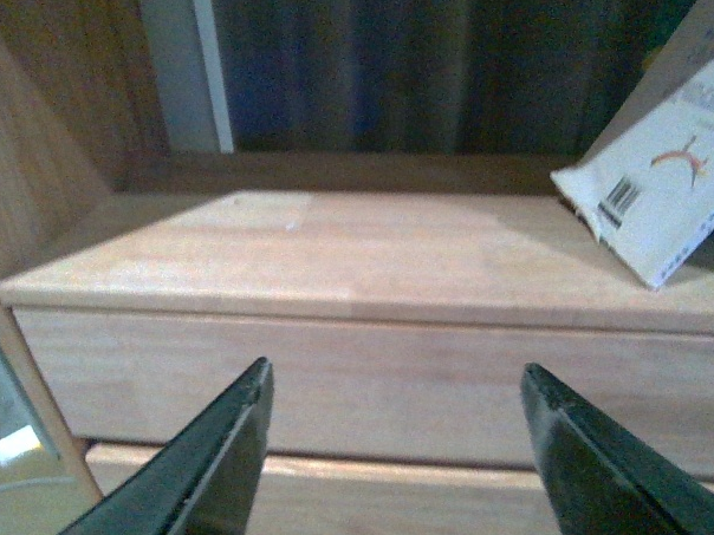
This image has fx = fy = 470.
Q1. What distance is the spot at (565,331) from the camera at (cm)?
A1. Roughly 29.3cm

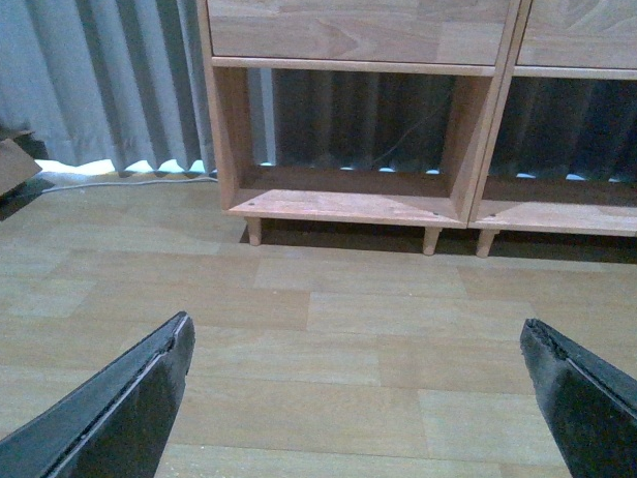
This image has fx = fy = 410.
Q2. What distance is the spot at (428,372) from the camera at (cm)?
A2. Roughly 75.5cm

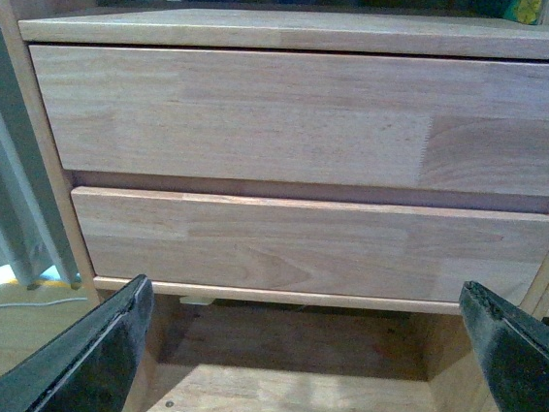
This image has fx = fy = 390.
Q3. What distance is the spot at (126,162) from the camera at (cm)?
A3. Roughly 41.5cm

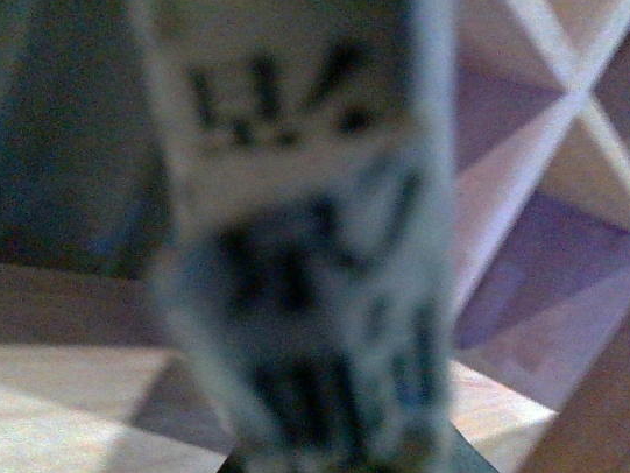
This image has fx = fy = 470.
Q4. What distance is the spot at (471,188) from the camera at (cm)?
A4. Roughly 32.6cm

